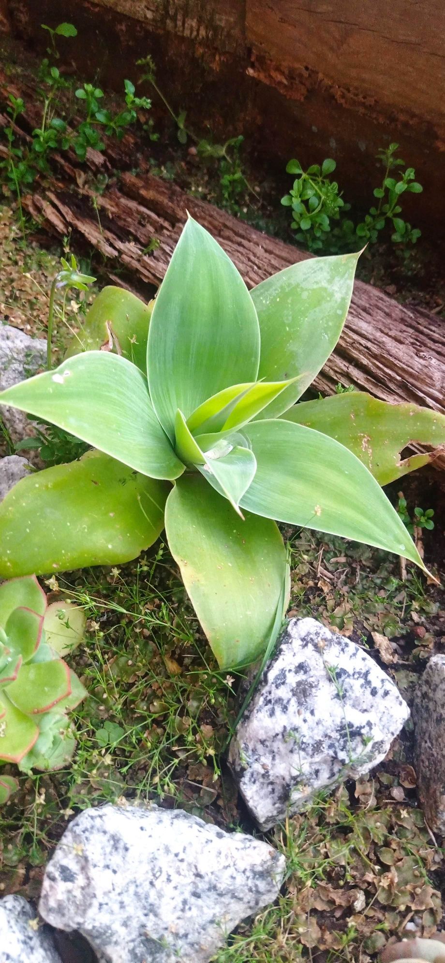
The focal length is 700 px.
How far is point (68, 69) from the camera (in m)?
0.912
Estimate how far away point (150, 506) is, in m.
0.628
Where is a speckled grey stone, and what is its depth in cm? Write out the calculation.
Pixel: (312, 722)
Opposite edges: (252, 813), (360, 649)
Apparent span = sqrt((360 - 252)^2 + (813 - 649)^2) = 196 px
Actual span: about 16.4 cm
Depth = focal length * actual span / apparent span = 700 * 16.4 / 196 = 58.6 cm
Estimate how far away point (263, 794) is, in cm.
57.7
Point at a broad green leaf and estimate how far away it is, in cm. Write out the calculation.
Pixel: (200, 328)
Opposite edges: (172, 439), (211, 237)
Apparent span = sqrt((211 - 172)^2 + (439 - 237)^2) = 206 px
Actual span: about 18.3 cm
Depth = focal length * actual span / apparent span = 700 * 18.3 / 206 = 62.2 cm
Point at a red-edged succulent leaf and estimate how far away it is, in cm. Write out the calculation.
Pixel: (40, 687)
Opposite edges: (12, 702), (68, 670)
Apparent span = sqrt((68 - 12)^2 + (702 - 670)^2) = 64 px
Actual span: about 5.0 cm
Depth = focal length * actual span / apparent span = 700 * 5.0 / 64 = 54.7 cm
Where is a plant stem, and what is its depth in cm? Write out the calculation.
Pixel: (50, 323)
Opposite edges: (47, 370), (56, 274)
Apparent span = sqrt((56 - 47)^2 + (370 - 274)^2) = 96 px
Actual span: about 8.3 cm
Depth = focal length * actual span / apparent span = 700 * 8.3 / 96 = 60.5 cm
